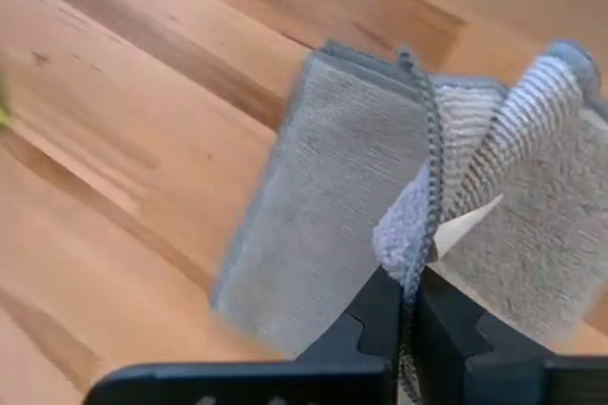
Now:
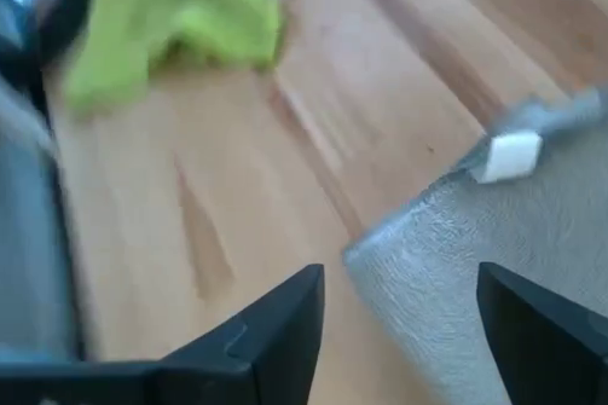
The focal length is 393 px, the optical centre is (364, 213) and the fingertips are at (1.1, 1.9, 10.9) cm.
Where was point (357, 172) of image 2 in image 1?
[157, 207]
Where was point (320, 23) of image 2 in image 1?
[29, 51]
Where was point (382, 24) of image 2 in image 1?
[98, 32]
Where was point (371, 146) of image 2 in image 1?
[154, 174]
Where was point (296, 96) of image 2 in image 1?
[52, 146]
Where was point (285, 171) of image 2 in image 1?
[88, 231]
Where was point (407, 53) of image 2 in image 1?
[147, 60]
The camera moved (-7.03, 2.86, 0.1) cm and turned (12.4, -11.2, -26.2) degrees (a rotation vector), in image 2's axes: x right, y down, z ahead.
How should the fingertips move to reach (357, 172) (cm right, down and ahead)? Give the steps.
Same point in image 1: (157, 207)
Lens distortion: small
Without the rotation = (157, 207) rotated by (-12.4, 11.2, 26.2) degrees = (249, 219)
Parallax in x = 249 − 357 = -108 px
Pixels from centre = 249 − 364 = -115 px
Depth = (focal length × move right − pixels from centre × move ahead) ÷ parallax = (393 × (-7.03) − (-115) × 0.1) ÷ (-108) = (-2762.79 − (-11.5)) ÷ (-108) = -2751.29 ÷ (-108) = 25.5 cm
Right of the camera = (x − centre x) × depth ÷ focal length = (357 − 364) × 25.5 ÷ 393 = -0.5 cm
Down from the camera = (y − centre y) × depth ÷ focal length = (172 − 213) × 25.5 ÷ 393 = -2.7 cm
From the fingertips = (right, down, depth) − fingertips = (-0.5, -2.7, 25.5) − (1.1, 1.9, 10.9) = (-1.6, -4.6, 14.6) cm
If I closed now, would that point be between the fingertips? no
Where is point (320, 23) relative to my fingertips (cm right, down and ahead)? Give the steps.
Same point in image 1: (29, 51)
Lens distortion: small
Without the rotation = (29, 51) rotated by (-12.4, 11.2, 26.2) degrees = (228, 64)
Parallax in x = 228 − 320 = -92 px
Pixels from centre = 228 − 364 = -136 px
Depth = (focal length × move right − pixels from centre × move ahead) ÷ parallax = (393 × (-7.03) − (-136) × 0.1) ÷ (-92) = (-2762.79 − (-13.6)) ÷ (-92) = -2749.19 ÷ (-92) = 29.9 cm
Right of the camera = (x − centre x) × depth ÷ focal length = (320 − 364) × 29.9 ÷ 393 = -3.3 cm
Down from the camera = (y − centre y) × depth ÷ focal length = (23 − 213) × 29.9 ÷ 393 = -14.5 cm
From the fingertips = (right, down, depth) − fingertips = (-3.3, -14.5, 29.9) − (1.1, 1.9, 10.9) = (-4.4, -16.4, 19.0) cm
If I closed now, would that point be between the fingertips? no
